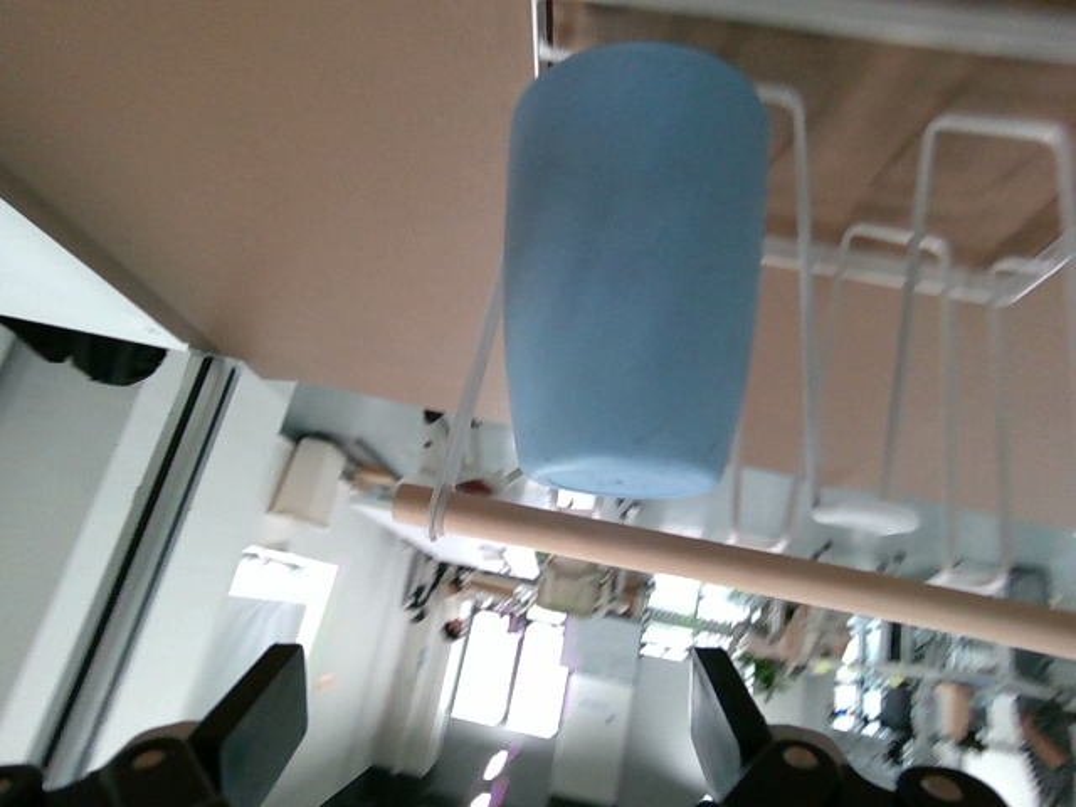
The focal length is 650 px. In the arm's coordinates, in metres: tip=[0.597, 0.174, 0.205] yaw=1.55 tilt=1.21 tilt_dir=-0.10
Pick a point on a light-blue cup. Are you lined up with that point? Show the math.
Light-blue cup: pixel (631, 271)
Going straight down, the gripper lands at: (542, 463)
Offset right in the image: about 0.013 m
Offset up in the image: about 0.025 m
Image right, in the arm's axes = (cos(yaw), sin(yaw)) = (cos(1.55), sin(1.55)) = (0.021, 1.000)
Image up, in the arm's axes = (-sin(yaw), cos(yaw)) = (-1.000, 0.021)
Move = offset right * image right + offset up * image up = 0.013 * (0.021, 1.000) + 0.025 * (-1.000, 0.021) = (-0.025, 0.014) m
Goal = tip + move = (0.597, 0.174) + (-0.025, 0.014) = (0.572, 0.188) m
Distance to move = sqrt((-0.025)^2 + 0.014^2) = 0.029 m
Lined up (within 0.02 m)? 0.029 >= 0.02, so no
